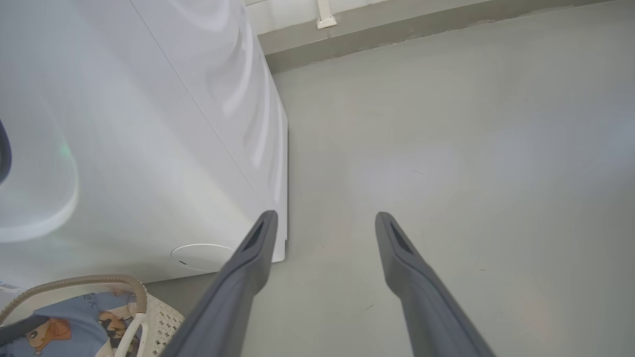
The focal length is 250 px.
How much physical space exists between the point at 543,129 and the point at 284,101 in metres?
0.65

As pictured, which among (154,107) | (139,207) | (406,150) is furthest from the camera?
(406,150)

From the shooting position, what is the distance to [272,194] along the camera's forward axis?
0.42 meters

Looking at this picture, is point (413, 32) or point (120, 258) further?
point (413, 32)

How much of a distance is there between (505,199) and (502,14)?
740 mm

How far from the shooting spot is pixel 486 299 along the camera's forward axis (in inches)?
12.92

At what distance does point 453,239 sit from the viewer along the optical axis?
1.279ft

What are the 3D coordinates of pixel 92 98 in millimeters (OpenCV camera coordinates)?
(-166, -59, 175)

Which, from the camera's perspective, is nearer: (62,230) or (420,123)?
(62,230)

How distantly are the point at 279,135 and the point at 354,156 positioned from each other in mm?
176

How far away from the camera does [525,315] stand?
0.30 metres

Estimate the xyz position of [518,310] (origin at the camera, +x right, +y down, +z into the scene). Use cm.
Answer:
(26.6, 17.5, 31.0)

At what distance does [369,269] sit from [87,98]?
1.292ft

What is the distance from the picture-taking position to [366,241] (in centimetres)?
42.4

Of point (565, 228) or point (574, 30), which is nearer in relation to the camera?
point (565, 228)

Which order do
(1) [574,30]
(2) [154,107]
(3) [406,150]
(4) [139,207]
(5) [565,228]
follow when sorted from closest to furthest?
(2) [154,107] → (4) [139,207] → (5) [565,228] → (3) [406,150] → (1) [574,30]

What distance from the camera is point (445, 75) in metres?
0.66

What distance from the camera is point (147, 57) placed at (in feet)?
0.60

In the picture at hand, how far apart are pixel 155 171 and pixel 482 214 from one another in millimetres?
468

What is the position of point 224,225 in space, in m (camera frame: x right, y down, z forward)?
(-0.120, 0.061, 0.321)

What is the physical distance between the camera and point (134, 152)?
0.711ft

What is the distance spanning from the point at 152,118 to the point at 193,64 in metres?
0.09

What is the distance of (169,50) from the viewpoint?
210 millimetres
